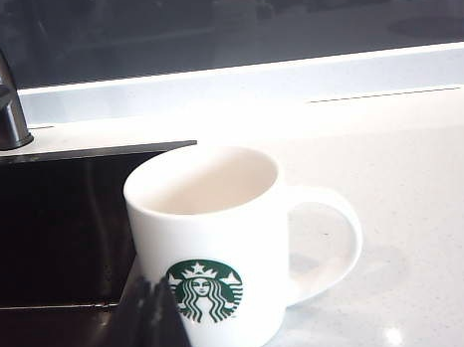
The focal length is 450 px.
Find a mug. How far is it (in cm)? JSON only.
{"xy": [203, 221], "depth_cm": 20.4}
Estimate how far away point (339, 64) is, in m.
0.590
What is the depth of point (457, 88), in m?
0.581
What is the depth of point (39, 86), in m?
0.660
